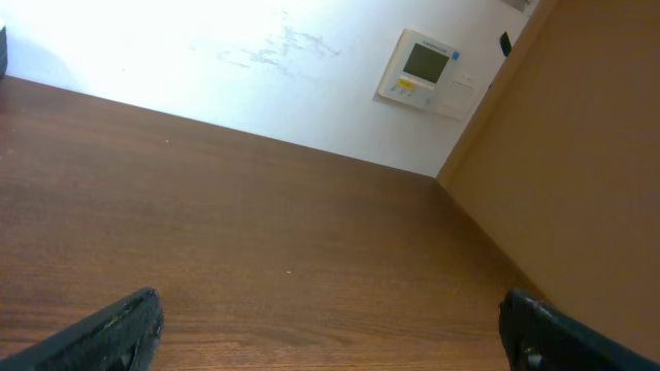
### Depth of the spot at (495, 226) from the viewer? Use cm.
around 62.6 cm

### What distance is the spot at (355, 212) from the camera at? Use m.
around 0.518 m

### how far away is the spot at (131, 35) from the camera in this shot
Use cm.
around 49.0 cm

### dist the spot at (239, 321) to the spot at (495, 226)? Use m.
around 0.520 m

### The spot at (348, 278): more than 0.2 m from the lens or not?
yep

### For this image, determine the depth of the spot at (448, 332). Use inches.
around 14.5 in

